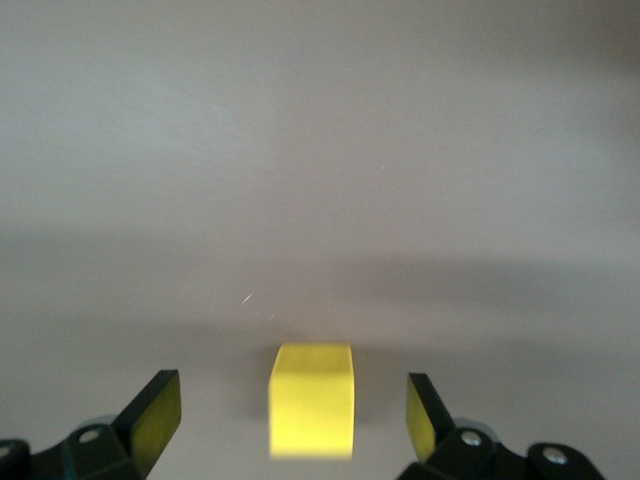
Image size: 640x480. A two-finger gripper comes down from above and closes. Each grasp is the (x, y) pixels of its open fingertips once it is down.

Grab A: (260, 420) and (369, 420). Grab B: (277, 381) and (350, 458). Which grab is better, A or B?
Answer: A

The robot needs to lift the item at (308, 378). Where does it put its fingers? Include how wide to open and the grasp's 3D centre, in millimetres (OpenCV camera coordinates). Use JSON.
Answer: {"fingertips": [[260, 390], [368, 391]], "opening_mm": 71, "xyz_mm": [-5, 98, 254]}

